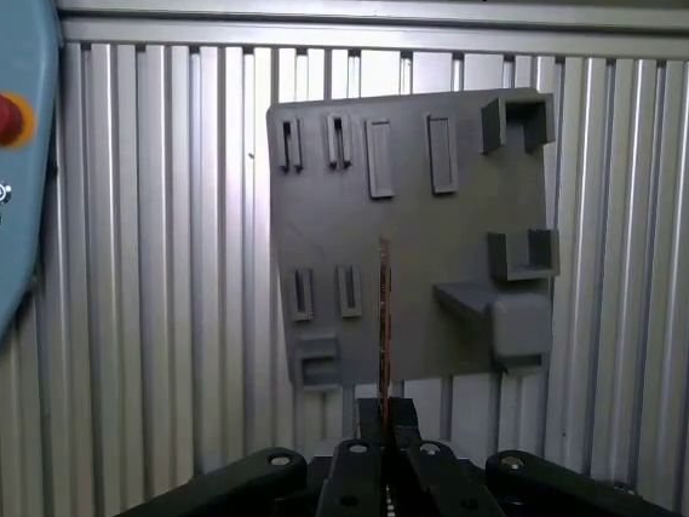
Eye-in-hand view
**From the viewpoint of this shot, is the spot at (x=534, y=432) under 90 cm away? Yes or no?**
yes

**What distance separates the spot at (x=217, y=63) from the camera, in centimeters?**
35.3 cm

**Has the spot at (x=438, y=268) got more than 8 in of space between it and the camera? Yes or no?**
yes

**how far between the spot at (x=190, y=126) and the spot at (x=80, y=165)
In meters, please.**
0.086 m

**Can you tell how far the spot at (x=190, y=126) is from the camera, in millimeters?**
355 mm

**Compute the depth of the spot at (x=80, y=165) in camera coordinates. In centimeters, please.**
35.1 cm

